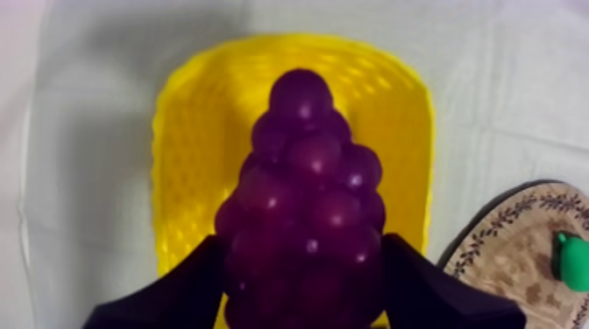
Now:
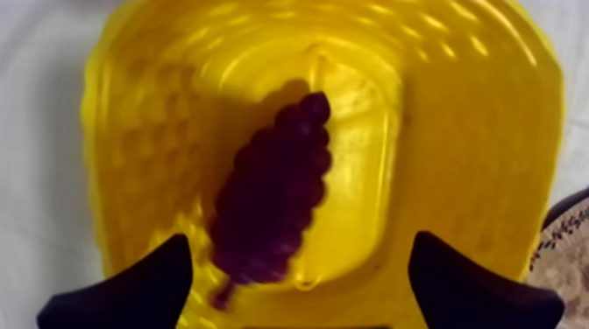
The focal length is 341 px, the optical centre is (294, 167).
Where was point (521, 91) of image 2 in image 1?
[408, 106]
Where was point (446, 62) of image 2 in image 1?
[370, 96]
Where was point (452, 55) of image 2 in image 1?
[372, 91]
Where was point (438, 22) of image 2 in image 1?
[357, 70]
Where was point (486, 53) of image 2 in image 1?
[388, 86]
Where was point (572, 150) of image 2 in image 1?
[497, 156]
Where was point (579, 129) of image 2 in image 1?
[502, 139]
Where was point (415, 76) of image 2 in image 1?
[355, 109]
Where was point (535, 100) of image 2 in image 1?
[416, 110]
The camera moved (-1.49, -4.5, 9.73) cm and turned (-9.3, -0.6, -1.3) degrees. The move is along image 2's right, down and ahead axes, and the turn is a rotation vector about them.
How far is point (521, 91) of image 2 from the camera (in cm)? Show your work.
In image 1: (408, 106)
Lens distortion: too large to triangulate
Estimated depth ~ 12.3 cm
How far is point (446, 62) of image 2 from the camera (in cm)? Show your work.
In image 1: (370, 96)
Lens distortion: too large to triangulate
Estimated depth ~ 16.9 cm
